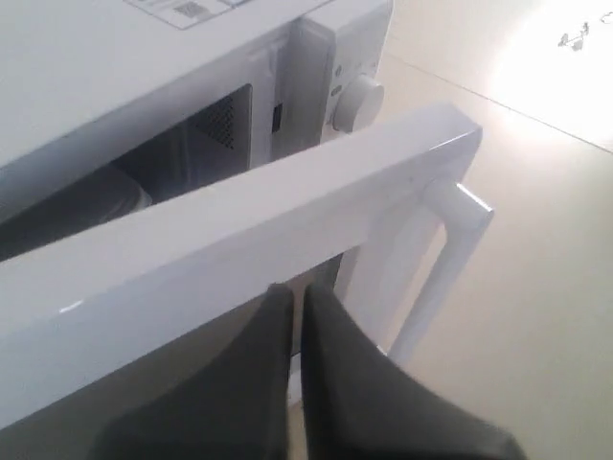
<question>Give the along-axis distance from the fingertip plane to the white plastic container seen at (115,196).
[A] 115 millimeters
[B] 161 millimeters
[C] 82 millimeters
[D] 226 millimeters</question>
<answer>[D]</answer>
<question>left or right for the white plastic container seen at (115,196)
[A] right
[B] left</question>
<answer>[B]</answer>
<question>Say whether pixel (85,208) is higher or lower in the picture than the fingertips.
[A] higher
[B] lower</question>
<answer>[A]</answer>
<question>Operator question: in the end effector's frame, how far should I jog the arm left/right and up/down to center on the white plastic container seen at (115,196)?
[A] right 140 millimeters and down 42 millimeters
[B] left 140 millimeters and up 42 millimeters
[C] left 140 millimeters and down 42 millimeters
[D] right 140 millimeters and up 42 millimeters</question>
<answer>[C]</answer>
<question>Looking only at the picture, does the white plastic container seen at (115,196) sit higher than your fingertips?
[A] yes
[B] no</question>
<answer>[A]</answer>
